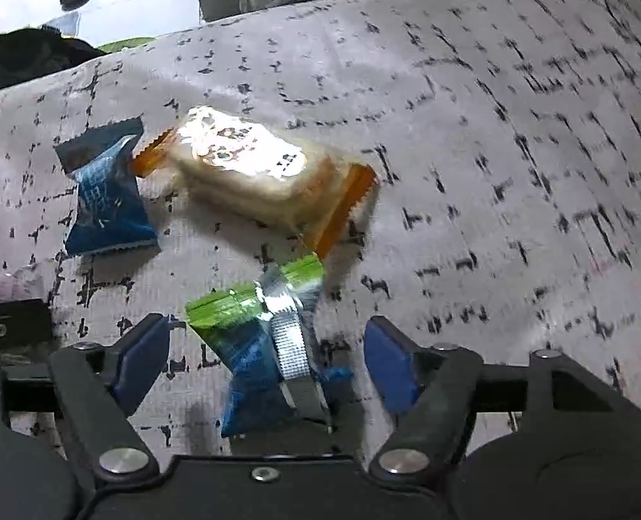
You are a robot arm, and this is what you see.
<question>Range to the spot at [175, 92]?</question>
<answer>The camera is 252 millimetres from the spot at [175, 92].</answer>
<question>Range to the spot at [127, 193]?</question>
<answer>The camera is 195 millimetres from the spot at [127, 193].</answer>
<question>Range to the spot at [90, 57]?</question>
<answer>The camera is 904 millimetres from the spot at [90, 57].</answer>
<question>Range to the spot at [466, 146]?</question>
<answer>The camera is 202 millimetres from the spot at [466, 146].</answer>
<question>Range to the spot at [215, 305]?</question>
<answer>The camera is 136 millimetres from the spot at [215, 305].</answer>
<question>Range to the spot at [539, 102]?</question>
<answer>The camera is 218 millimetres from the spot at [539, 102].</answer>
